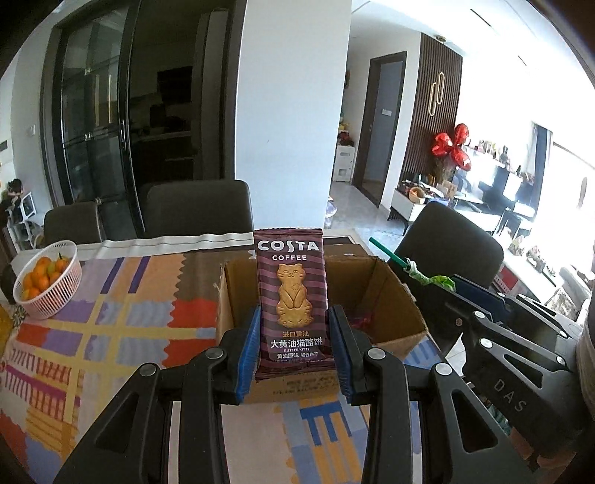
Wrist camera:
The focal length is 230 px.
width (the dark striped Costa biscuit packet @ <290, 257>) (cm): 3.6
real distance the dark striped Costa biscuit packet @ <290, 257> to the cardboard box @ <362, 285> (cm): 25.5
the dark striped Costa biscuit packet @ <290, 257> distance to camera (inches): 5.3
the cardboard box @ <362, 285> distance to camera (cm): 35.9
